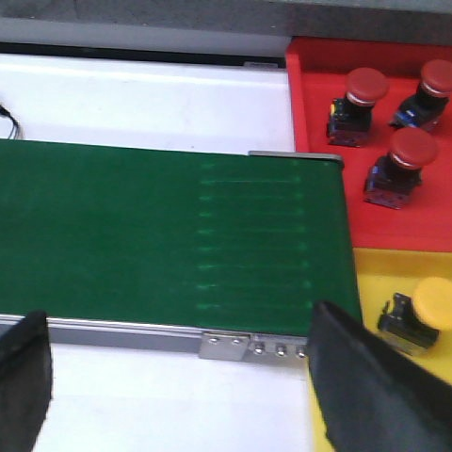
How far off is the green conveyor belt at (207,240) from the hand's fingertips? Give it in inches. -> The separation between the fingertips and the green conveyor belt at (207,240) measures 9.1 in.
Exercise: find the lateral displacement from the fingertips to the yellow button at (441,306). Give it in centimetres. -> To line the gripper up with the yellow button at (441,306), it needs to move 17.5 cm to the right.
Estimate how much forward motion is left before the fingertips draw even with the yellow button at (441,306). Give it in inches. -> The axial distance from the jaws to the yellow button at (441,306) is 6.6 in.
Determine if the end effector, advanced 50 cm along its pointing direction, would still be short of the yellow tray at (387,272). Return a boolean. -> false
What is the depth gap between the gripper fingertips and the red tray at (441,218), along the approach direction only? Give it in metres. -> The remaining forward travel before the fingers are even with the red tray at (441,218) is 0.300 m.
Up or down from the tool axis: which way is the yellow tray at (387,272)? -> For pointing at the yellow tray at (387,272), the required vertical shift in the tool frame is down.
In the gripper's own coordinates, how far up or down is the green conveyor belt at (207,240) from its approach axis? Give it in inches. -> The up/down offset of the green conveyor belt at (207,240) from the tool axis, in the end effector's frame, is 2.7 in down.
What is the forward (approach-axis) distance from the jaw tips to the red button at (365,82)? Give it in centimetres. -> Projected onto the approach axis, the distance from the fingertips to the red button at (365,82) comes to 32.7 cm.
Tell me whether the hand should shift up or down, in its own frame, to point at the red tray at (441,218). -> To aim directly at the red tray at (441,218), the end effector must shift, in its own frame, down.
